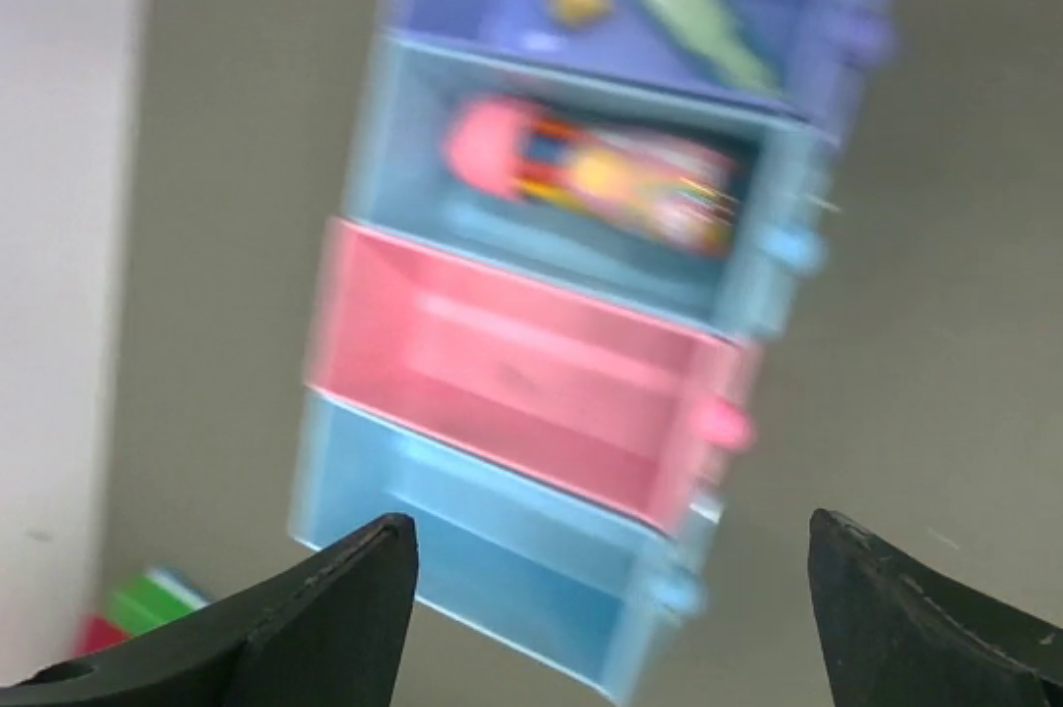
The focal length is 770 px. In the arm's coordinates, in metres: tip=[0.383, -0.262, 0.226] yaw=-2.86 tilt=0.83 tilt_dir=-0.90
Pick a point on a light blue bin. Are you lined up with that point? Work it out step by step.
Light blue bin: pixel (551, 574)
Where the gripper would land if it went straight down: (794, 424)
Offset right in the picture: about -0.115 m
Offset up in the picture: about -0.078 m
Picture right, in the arm's axes = (cos(yaw), sin(yaw)) = (cos(-2.86), sin(-2.86)) = (-0.961, -0.278)
Picture up, in the arm's axes = (-sin(yaw), cos(yaw)) = (0.278, -0.961)
Move = offset right * picture right + offset up * picture up = -0.115 * (-0.961, -0.278) + (-0.078) * (0.278, -0.961) = (0.089, 0.107) m
Goal = tip + move = (0.383, -0.262) + (0.089, 0.107) = (0.472, -0.155) m
Length of the move = sqrt(0.089^2 + 0.107^2) = 0.139 m
Lined up (within 0.02 m)? 0.139 >= 0.02, so no
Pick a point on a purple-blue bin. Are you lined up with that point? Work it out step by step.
Purple-blue bin: pixel (810, 8)
Where the gripper would land if it went straight down: (794, 424)
Offset right in the picture: about 0.006 m
Offset up in the picture: about 0.169 m
Picture right, in the arm's axes = (cos(yaw), sin(yaw)) = (cos(-2.86), sin(-2.86)) = (-0.961, -0.278)
Picture up, in the arm's axes = (-sin(yaw), cos(yaw)) = (0.278, -0.961)
Move = offset right * picture right + offset up * picture up = 0.006 * (-0.961, -0.278) + 0.169 * (0.278, -0.961) = (0.041, -0.164) m
Goal = tip + move = (0.383, -0.262) + (0.041, -0.164) = (0.424, -0.426) m
Length of the move = sqrt(0.041^2 + (-0.164)^2) = 0.169 m
Lined up (within 0.02 m)? 0.169 >= 0.02, so no
